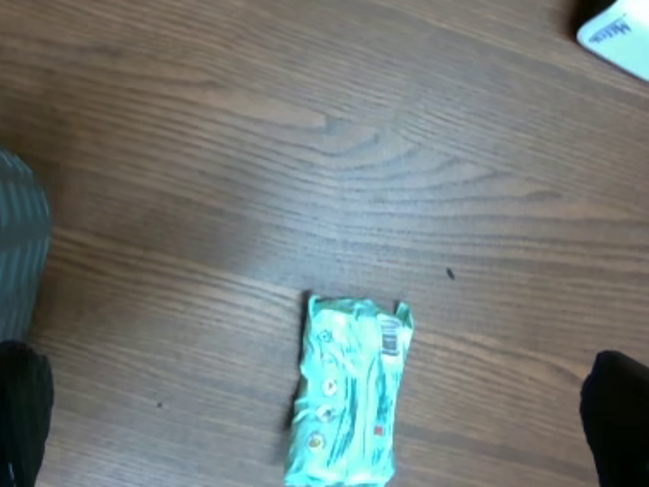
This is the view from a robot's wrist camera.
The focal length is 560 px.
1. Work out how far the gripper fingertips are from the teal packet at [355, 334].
28.6 cm
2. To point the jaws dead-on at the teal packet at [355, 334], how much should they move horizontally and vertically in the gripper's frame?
right: 3.0 cm, then down: 18.4 cm
